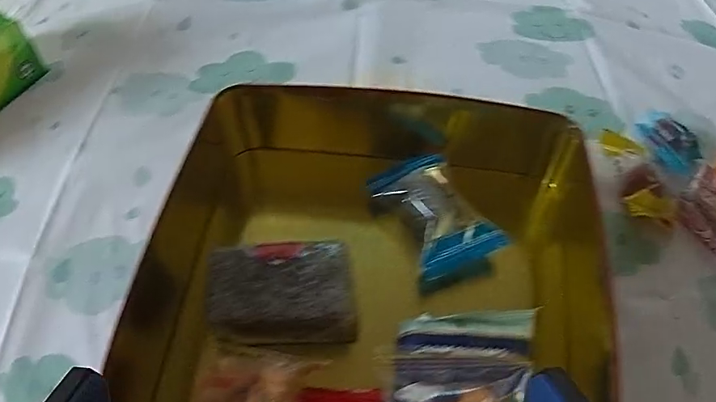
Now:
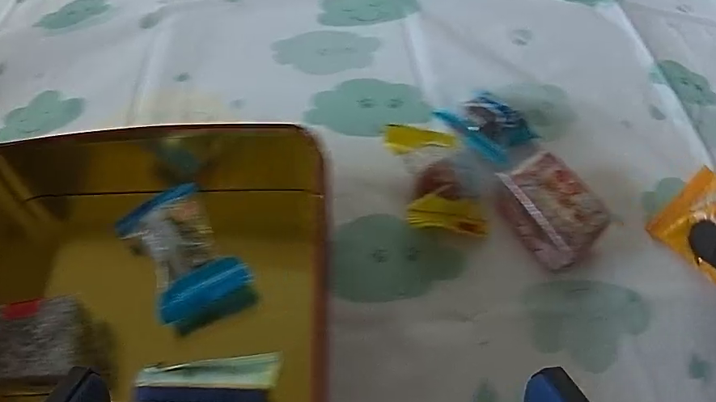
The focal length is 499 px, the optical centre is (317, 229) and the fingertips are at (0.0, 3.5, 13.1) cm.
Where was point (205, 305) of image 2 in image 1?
[464, 264]
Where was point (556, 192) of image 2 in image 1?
out of view
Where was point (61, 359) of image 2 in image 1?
[335, 301]
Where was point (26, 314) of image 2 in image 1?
[285, 256]
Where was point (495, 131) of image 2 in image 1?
[679, 146]
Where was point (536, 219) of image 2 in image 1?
[715, 221]
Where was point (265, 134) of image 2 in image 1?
[526, 116]
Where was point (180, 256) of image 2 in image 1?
[446, 216]
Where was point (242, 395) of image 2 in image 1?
[512, 345]
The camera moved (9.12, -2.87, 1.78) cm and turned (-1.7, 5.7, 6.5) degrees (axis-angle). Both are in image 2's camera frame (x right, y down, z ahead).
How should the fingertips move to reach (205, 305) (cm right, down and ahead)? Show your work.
Match in image 1: (464, 264)
Lens distortion: small
Corrected for the turn = (464, 264) rotated by (1.7, -5.7, -6.5) degrees = (413, 235)
Parallax in x = 413 - 205 = 208 px
Pixels from centre = 413 - 317 = 96 px
Depth = (focal length · move right - pixels from centre · move ahead) / parallax = (499 · 9.12 - 96 · 1.78) / 208 = (4550.88 - 170.88) / 208 = 4380 / 208 = 21.1 cm
Right of the camera = (x - centre x) · depth / focal length = (205 - 317) · 21.1 / 499 = -4.7 cm
Down from the camera = (y - centre y) · depth / focal length = (305 - 229) · 21.1 / 499 = 3.2 cm
From the fingertips = (right, down, depth) - fingertips = (-4.7, 3.2, 21.1) - (0.0, 3.5, 13.1) = (-4.7, -0.3, 8.0) cm
Between the fingers? no
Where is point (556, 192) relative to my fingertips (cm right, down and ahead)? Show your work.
Match in image 1: out of view, so can't triangulate
Depth by eye ≈ 20.4 cm
Right of the camera ≈ 10.6 cm
Down from the camera ≈ -1.6 cm
From the fingertips = (right, down, depth) - fingertips = (10.6, -1.6, 20.4) - (0.0, 3.5, 13.1) = (10.6, -5.1, 7.3) cm
Between the fingers? no
